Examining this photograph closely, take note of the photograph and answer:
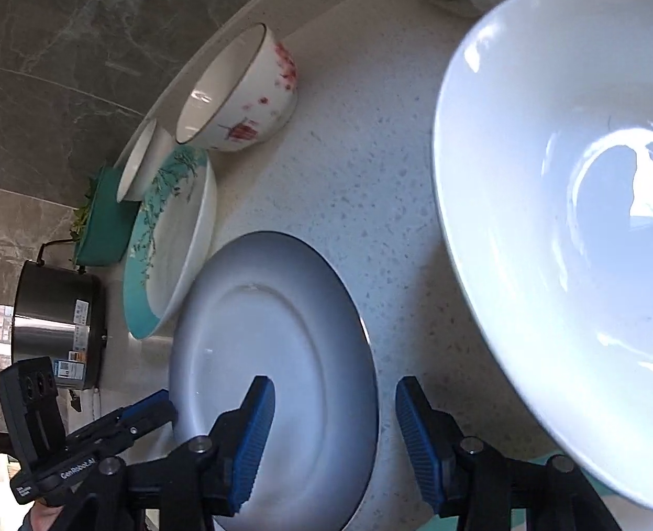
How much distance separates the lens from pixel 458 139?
0.084 meters

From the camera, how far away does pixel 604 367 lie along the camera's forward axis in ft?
0.244

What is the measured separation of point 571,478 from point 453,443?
0.036 m

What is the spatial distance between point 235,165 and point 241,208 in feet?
0.168

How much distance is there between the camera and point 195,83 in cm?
33.5

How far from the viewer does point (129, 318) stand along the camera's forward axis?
0.282m

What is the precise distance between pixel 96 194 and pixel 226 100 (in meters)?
0.358

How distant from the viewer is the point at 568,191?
0.331ft

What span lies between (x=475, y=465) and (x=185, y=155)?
35.1 cm

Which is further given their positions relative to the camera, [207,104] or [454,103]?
[207,104]

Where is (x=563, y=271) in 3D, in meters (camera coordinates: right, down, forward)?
(0.087, 0.000, 0.095)

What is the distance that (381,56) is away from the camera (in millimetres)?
186

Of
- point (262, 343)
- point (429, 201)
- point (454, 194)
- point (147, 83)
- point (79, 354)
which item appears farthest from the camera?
point (79, 354)

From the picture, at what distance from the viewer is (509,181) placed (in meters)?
0.093

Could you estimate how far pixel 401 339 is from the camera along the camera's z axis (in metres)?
0.136

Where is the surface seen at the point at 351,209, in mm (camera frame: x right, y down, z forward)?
(13, -30, 171)

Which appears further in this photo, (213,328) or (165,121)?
(165,121)

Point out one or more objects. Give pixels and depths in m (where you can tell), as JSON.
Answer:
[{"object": "steel pot", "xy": [56, 321], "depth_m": 0.399}, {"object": "large white bowl", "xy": [609, 238]}, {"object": "red-flowered bowl", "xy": [242, 91], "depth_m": 0.181}]
